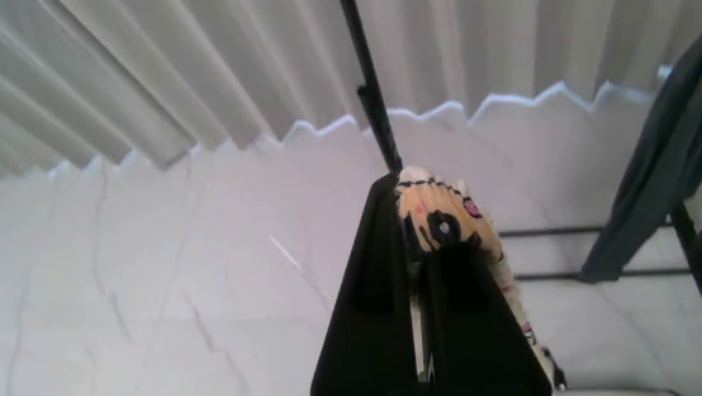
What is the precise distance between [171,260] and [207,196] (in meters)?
0.293

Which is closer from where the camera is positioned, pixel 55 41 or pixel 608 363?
pixel 608 363

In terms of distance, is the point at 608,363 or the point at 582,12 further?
the point at 582,12

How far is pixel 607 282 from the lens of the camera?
110.0cm

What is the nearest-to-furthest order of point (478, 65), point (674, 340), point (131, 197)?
point (674, 340), point (478, 65), point (131, 197)

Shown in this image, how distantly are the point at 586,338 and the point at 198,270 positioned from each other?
50.31 inches

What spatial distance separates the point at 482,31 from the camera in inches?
51.58

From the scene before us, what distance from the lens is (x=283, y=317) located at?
1.341 m

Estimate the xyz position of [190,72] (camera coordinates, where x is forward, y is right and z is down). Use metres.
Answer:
(1.498, -0.573, -0.449)

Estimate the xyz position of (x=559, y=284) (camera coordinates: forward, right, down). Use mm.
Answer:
(1141, 593, 247)

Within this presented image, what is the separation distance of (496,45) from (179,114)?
4.025 feet

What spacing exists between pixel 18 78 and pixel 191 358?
1234mm

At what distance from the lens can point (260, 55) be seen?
4.805 ft

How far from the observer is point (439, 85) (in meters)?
1.534

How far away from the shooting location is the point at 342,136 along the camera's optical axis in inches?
66.34

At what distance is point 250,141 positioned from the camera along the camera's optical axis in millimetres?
1804

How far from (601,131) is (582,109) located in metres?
0.114

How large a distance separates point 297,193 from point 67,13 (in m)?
0.937

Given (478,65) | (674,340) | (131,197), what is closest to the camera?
(674,340)

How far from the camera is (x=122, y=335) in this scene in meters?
1.464

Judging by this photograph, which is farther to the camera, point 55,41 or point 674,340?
point 55,41

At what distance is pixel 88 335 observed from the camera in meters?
1.503

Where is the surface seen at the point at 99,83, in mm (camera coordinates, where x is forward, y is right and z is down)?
(1564, -936, -428)
